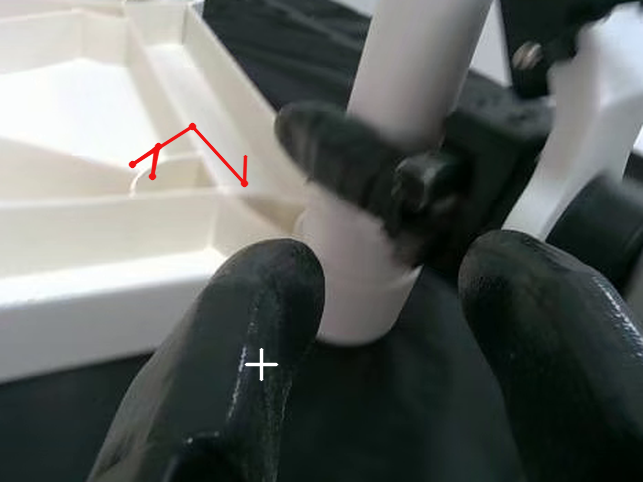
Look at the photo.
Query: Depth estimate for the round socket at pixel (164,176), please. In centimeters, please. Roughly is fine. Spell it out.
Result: twenty-five centimetres
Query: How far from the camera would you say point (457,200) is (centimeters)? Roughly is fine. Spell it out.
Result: sixteen centimetres
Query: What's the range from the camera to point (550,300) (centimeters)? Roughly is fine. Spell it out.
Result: seven centimetres
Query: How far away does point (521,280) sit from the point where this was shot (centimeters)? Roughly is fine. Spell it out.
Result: seven centimetres
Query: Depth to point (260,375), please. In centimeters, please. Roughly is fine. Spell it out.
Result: six centimetres
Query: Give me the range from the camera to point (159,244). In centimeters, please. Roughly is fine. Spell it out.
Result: twenty-two centimetres
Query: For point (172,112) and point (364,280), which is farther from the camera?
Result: point (172,112)
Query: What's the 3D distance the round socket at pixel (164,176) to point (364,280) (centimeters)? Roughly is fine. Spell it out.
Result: ten centimetres
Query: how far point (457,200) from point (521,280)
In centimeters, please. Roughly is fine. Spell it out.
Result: nine centimetres
